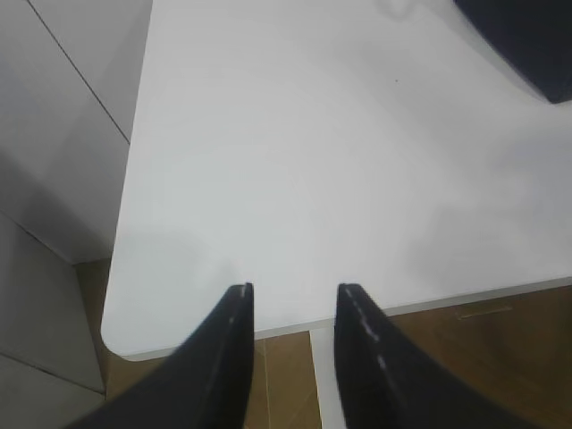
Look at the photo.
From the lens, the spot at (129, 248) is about 41.2 centimetres away.
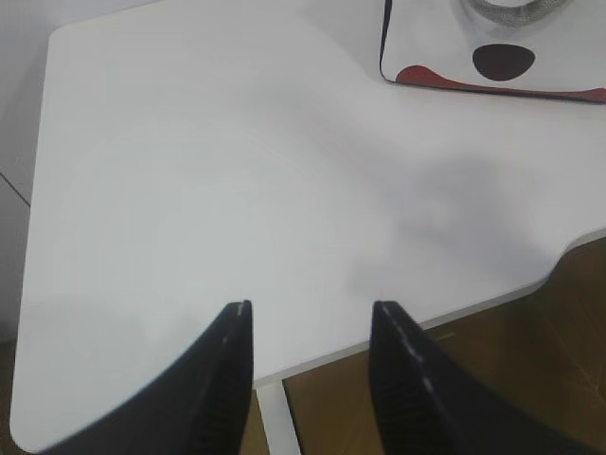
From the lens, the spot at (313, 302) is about 37.1 centimetres away.
